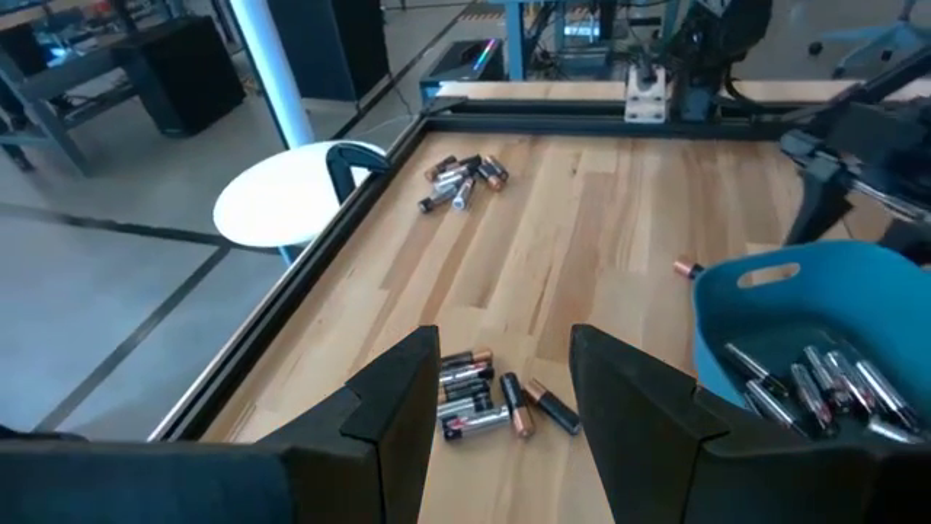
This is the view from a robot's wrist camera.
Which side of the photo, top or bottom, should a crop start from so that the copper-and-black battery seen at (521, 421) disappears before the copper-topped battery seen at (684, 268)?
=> bottom
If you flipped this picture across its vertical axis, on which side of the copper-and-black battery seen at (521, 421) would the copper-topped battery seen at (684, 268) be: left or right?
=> left
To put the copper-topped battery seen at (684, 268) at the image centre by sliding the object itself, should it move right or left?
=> left
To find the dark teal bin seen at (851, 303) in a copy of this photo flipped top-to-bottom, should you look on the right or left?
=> right
